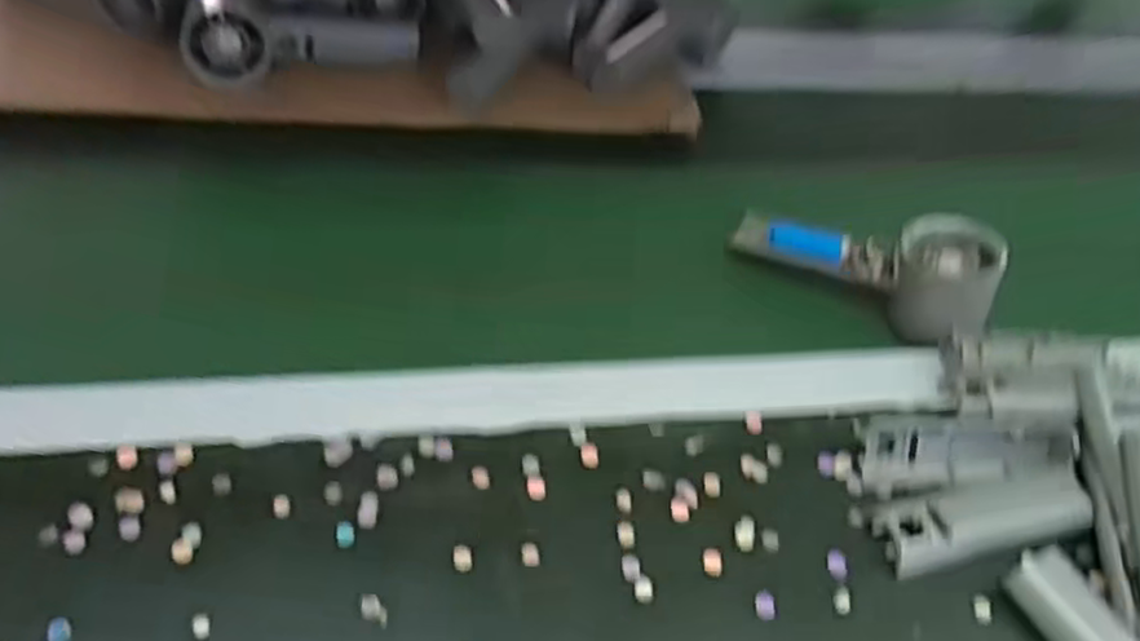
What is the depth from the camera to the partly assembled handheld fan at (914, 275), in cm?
54.3
